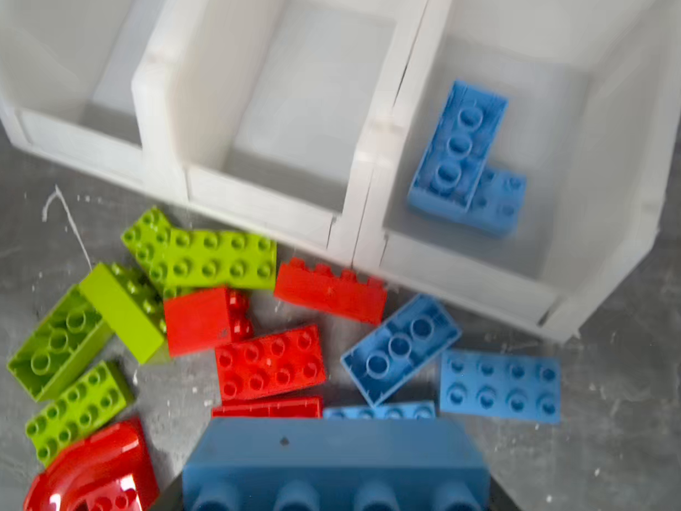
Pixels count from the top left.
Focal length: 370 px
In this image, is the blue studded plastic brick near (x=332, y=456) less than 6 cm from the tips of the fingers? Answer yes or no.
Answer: Yes
